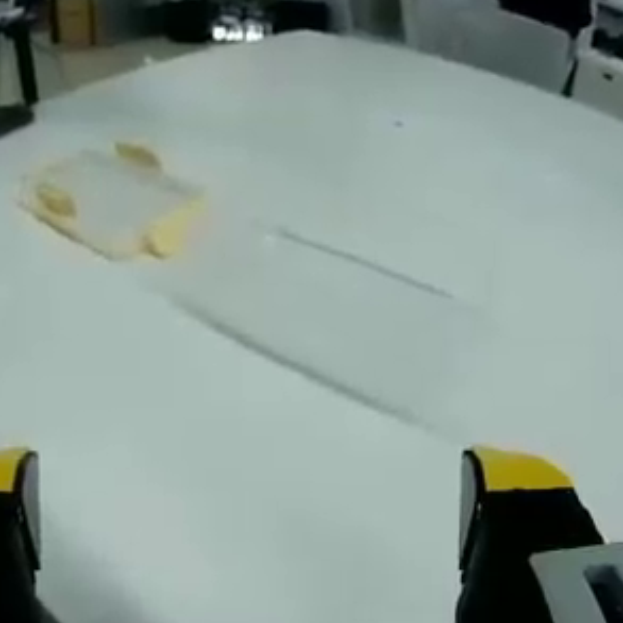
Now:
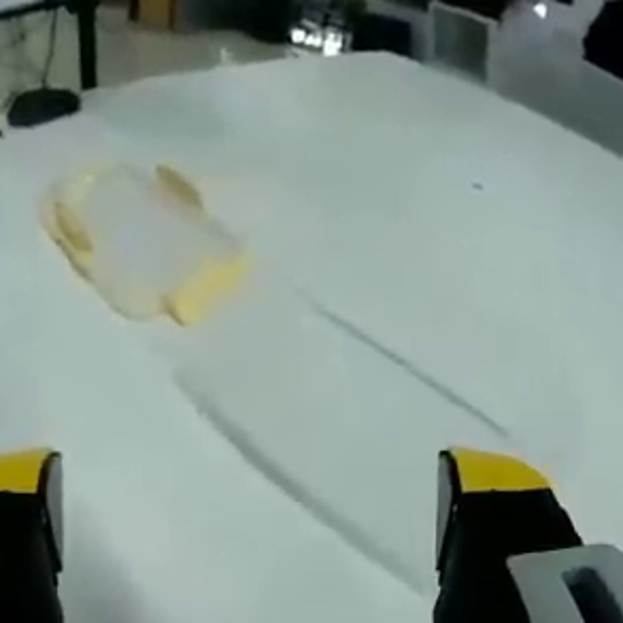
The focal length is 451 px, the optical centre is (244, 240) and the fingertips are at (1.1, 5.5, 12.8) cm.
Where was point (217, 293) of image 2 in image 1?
[188, 231]
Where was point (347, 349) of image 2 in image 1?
[310, 257]
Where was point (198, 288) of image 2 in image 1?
[171, 227]
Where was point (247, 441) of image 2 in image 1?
[239, 332]
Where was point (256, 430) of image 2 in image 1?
[246, 325]
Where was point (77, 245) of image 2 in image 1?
[60, 212]
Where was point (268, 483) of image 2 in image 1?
[265, 360]
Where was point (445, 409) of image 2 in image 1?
[409, 292]
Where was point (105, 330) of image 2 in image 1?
[94, 274]
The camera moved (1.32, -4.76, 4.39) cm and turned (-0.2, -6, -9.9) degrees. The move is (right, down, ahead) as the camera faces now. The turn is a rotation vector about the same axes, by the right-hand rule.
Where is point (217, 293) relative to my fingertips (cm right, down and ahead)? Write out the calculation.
In image 1: (188, 231)
Lens distortion: small
Corrected for the turn = (188, 231) rotated by (0.2, 6, 9.9) degrees = (238, 224)
Parallax in y = 224 - 293 = -69 px
Pixels from centre = 224 - 240 = -16 px
Depth = (focal length × move down - pixels from centre × move ahead) / parallax = (451 × (-4.76) - (-16) × 4.39) / (-69) = (-2146.76 - (-70.24)) / (-69) = -2076.52 / (-69) = 30.1 cm
Right of the camera = (x - centre x) × depth / focal length = (217 - 244) × 30.1 / 451 = -1.8 cm
Down from the camera = (y - centre y) × depth / focal length = (293 - 240) × 30.1 / 451 = 3.5 cm
Offset = (right, down, depth) - fingertips = (-1.8, 3.5, 30.1) - (1.1, 5.5, 12.8) = (-2.9, -2.0, 17.3) cm
Between the fingers? no
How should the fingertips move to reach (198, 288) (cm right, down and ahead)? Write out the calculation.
In image 1: (171, 227)
Lens distortion: small
Corrected for the turn = (171, 227) rotated by (0.2, 6, 9.9) degrees = (222, 217)
Parallax in y = 217 - 288 = -71 px
Pixels from centre = 217 - 240 = -23 px
Depth = (focal length × move down - pixels from centre × move ahead) / parallax = (451 × (-4.76) - (-23) × 4.39) / (-71) = (-2146.76 - (-100.97)) / (-71) = -2045.79 / (-71) = 28.8 cm
Right of the camera = (x - centre x) × depth / focal length = (198 - 244) × 28.8 / 451 = -2.9 cm
Down from the camera = (y - centre y) × depth / focal length = (288 - 240) × 28.8 / 451 = 3.1 cm
Offset = (right, down, depth) - fingertips = (-2.9, 3.1, 28.8) - (1.1, 5.5, 12.8) = (-4.0, -2.4, 16.0) cm
Between the fingers? no
